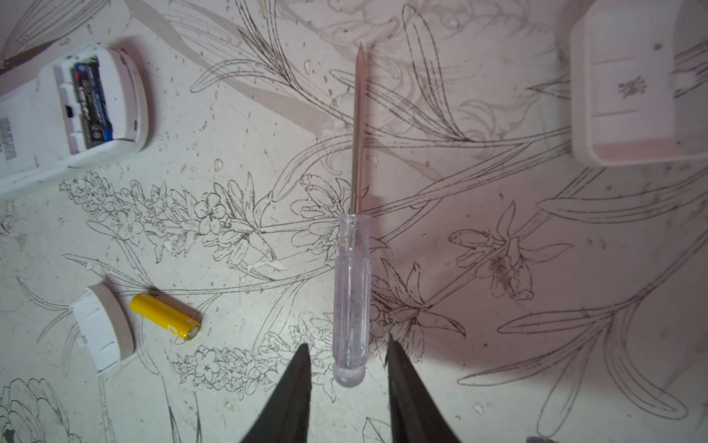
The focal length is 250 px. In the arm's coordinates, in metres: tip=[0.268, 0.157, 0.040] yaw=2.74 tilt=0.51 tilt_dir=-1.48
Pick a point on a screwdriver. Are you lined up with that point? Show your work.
Screwdriver: pixel (351, 299)
Going straight down, the gripper lands at: (360, 322)
Offset right in the picture ≈ -0.005 m
Offset up in the picture ≈ 0.011 m
Picture right, in the arm's axes = (cos(yaw), sin(yaw)) = (cos(2.74), sin(2.74)) = (-0.920, 0.391)
Picture up, in the arm's axes = (-sin(yaw), cos(yaw)) = (-0.391, -0.920)
Move = offset right × picture right + offset up × picture up = -0.005 × (-0.920, 0.391) + 0.011 × (-0.391, -0.920) = (0.000, -0.012) m
New position = tip + move = (0.268, 0.157) + (0.000, -0.012) = (0.268, 0.145) m
Length of the move = √(0.000² + (-0.012)²) = 0.012 m
Lined up (within 0.02 m)? 0.012 < 0.02, so yes
